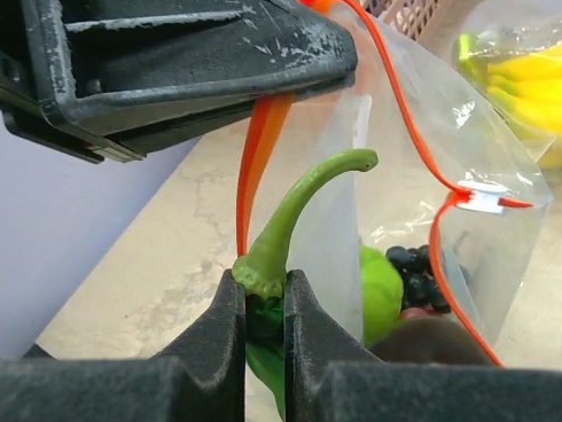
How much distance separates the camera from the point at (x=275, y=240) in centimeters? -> 12.8 centimeters
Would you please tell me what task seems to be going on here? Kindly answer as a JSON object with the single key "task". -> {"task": "moving a green pepper into or out of a clear drawstring bag of produce"}
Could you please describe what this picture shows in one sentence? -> A black gripper holds a green pepper with a curved stem in front of a clear plastic bag with an orange-red drawstring that contains other produce, with yellow items in another clear bag in the background.
